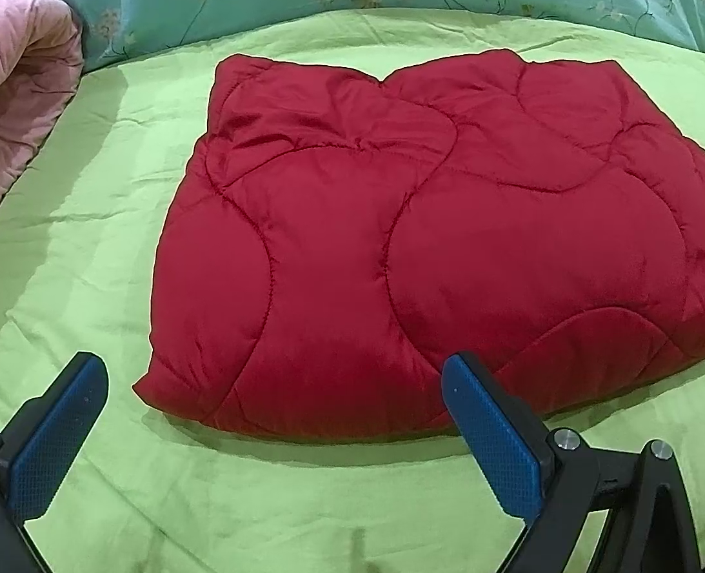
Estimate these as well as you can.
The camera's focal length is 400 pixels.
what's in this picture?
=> a red quilted item lies on a light green sheet, with teal floral fabric and some pink fabric behind it and a gripper's blue-padded fingers in front.
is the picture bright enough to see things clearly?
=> yes, well lit
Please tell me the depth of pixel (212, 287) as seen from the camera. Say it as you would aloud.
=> two hundred nine millimetres
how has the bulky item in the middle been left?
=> it's folded up into a thick, puffy bundle.
